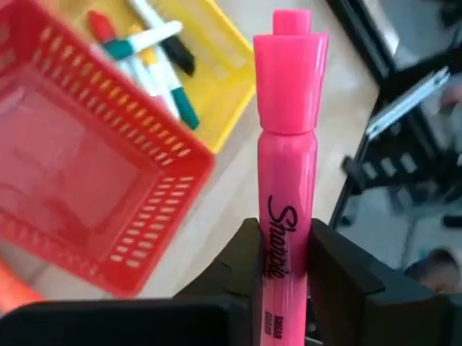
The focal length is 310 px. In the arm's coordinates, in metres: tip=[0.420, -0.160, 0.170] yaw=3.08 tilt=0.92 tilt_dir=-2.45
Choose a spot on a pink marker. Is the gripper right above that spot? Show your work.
Pink marker: at (291, 51)
Spot straight below the gripper: (108, 238)
Error right in the image ≈ -0.034 m (measured in the arm's xy plane; from this camera angle, the point appears right of the landing spot)
Error up in the image ≈ 0.038 m
Image right, in the arm's axes = (cos(yaw), sin(yaw)) = (cos(3.08), sin(3.08)) = (-0.998, 0.062)
Image up, in the arm's axes = (-sin(yaw), cos(yaw)) = (-0.062, -0.998)
Move = error right × image right + error up × image up = -0.034 × (-0.998, 0.062) + 0.038 × (-0.062, -0.998) = (0.032, -0.040) m
Goal = tip + move = (0.420, -0.160) + (0.032, -0.040) = (0.452, -0.200) m
Distance to move = √(0.032² + (-0.040)²) = 0.051 m
Lined up (within 0.02 m)? 0.051 ≥ 0.02, so no
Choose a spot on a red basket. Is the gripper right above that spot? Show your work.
Red basket: at (74, 168)
Spot straight below the gripper: (108, 238)
Error right in the image ≈ -0.028 m
Error up in the image ≈ 0.048 m
Image right, in the arm's axes = (cos(yaw), sin(yaw)) = (cos(3.08), sin(3.08)) = (-0.998, 0.062)
Image up, in the arm's axes = (-sin(yaw), cos(yaw)) = (-0.062, -0.998)
Move = error right × image right + error up × image up = -0.028 × (-0.998, 0.062) + 0.048 × (-0.062, -0.998) = (0.025, -0.050) m
Goal = tip + move = (0.420, -0.160) + (0.025, -0.050) = (0.445, -0.210) m
Distance to move = √(0.025² + (-0.050)²) = 0.056 m
Lined up (within 0.02 m)? 0.056 ≥ 0.02, so no
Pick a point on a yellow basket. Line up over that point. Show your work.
Yellow basket: at (220, 87)
Spot straight below the gripper: (108, 238)
Error right in the image ≈ 0.088 m
Error up in the image ≈ 0.149 m
Image right, in the arm's axes = (cos(yaw), sin(yaw)) = (cos(3.08), sin(3.08)) = (-0.998, 0.062)
Image up, in the arm's axes = (-sin(yaw), cos(yaw)) = (-0.062, -0.998)
Move = error right × image right + error up × image up = 0.088 × (-0.998, 0.062) + 0.149 × (-0.062, -0.998) = (-0.097, -0.143) m
Goal = tip + move = (0.420, -0.160) + (-0.097, -0.143) = (0.323, -0.303) m
Distance to move = √((-0.097)² + (-0.143)²) = 0.173 m
Lined up before moving (within 0.02 m)? 0.173 ≥ 0.02, so no
